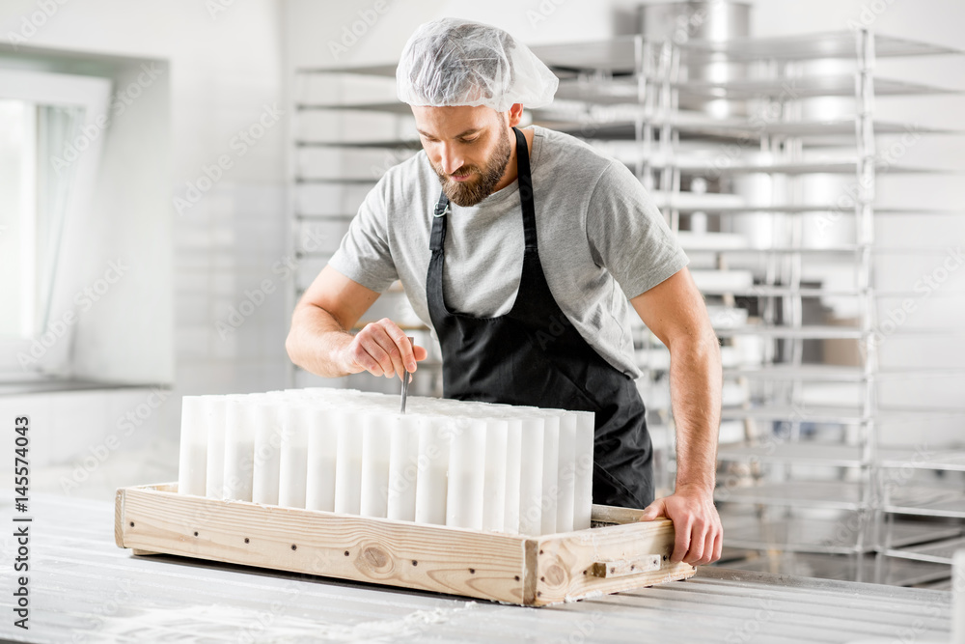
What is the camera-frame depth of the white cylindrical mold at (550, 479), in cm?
340.0
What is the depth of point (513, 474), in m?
3.36
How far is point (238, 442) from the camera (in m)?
3.54
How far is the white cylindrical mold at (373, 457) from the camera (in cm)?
341.2
